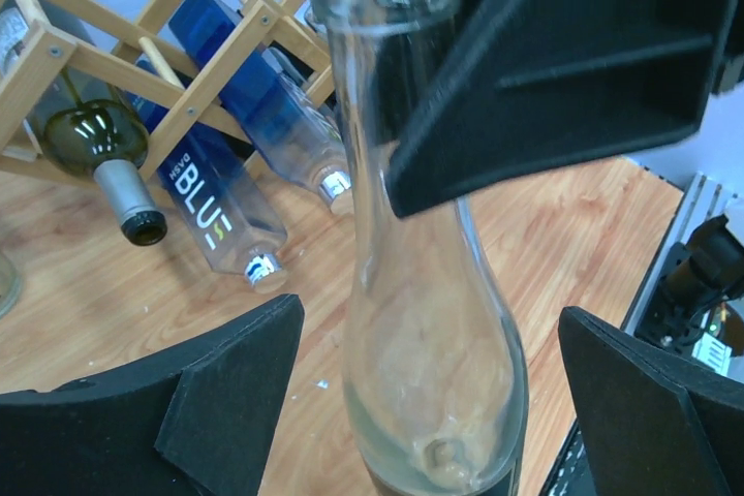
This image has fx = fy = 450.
Where should a robot be, right or left of the wine rack at pixel (56, 51), to pull it away from the side edge of the picture it's nearest? Right.
To close the gap between the wine bottle at pixel (92, 136) and the blue bottle at pixel (229, 216) by moving only the wine bottle at pixel (92, 136), which way should the arm slide it in the image, left or right? Right.
If you numbered the wine bottle at pixel (92, 136) and the blue bottle at pixel (229, 216) from left to right, which would get number 1: the wine bottle at pixel (92, 136) or the blue bottle at pixel (229, 216)? The wine bottle.
